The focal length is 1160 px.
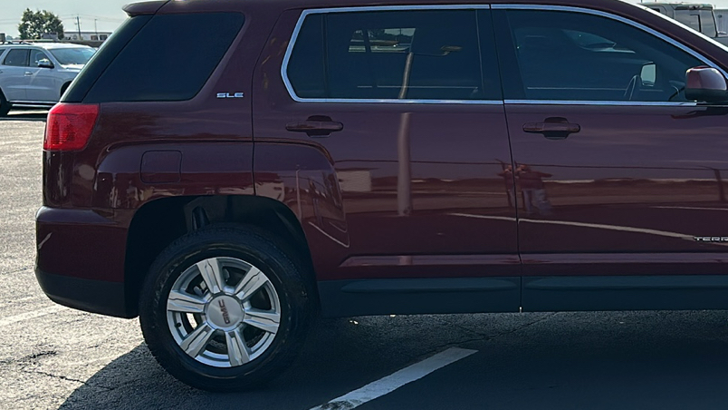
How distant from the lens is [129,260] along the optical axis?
18.7 ft

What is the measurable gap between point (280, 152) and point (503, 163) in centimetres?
104

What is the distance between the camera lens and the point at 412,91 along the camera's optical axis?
5.43 meters

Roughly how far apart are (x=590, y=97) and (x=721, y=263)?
0.98 metres

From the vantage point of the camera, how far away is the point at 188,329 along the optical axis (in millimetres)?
5630

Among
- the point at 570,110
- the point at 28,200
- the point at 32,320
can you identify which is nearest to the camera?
the point at 570,110

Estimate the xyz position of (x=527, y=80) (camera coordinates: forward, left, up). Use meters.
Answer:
(5.35, -0.76, 0.58)

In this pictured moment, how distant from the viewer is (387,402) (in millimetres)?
5294

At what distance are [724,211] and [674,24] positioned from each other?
0.94 meters

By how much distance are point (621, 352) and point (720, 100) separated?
58.2 inches

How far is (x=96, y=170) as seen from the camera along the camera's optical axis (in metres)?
5.63

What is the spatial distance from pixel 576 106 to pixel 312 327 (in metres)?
1.95

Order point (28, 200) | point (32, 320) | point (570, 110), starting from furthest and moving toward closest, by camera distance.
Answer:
1. point (28, 200)
2. point (32, 320)
3. point (570, 110)

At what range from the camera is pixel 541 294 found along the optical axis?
5302mm

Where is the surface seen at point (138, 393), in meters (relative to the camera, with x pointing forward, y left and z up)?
(5.71, 1.06, -0.90)

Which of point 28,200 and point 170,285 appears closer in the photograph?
point 170,285

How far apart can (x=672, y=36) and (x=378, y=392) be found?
217 centimetres

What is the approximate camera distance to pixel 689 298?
524 centimetres

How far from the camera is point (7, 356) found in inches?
256

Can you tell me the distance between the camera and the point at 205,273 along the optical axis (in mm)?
5565

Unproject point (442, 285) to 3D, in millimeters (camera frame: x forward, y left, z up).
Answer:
(5366, -364, -372)
